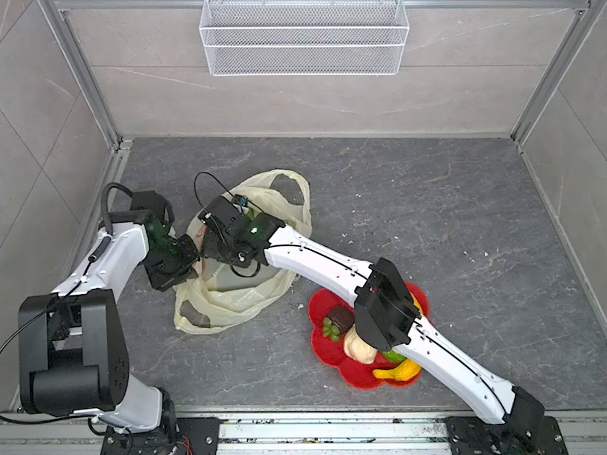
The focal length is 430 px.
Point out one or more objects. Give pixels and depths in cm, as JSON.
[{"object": "white wire mesh basket", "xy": [235, 42], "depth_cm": 95.2}]
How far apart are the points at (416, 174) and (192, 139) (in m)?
0.639
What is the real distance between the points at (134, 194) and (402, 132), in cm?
79.5
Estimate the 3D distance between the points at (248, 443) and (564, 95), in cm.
108.4
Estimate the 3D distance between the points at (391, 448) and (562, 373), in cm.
37.4
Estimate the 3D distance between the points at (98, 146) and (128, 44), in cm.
32.9
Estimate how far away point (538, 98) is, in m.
1.136
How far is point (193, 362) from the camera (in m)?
0.841
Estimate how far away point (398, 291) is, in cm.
66.8
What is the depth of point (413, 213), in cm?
106.8
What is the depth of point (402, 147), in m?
1.210
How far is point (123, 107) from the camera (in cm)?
118.3
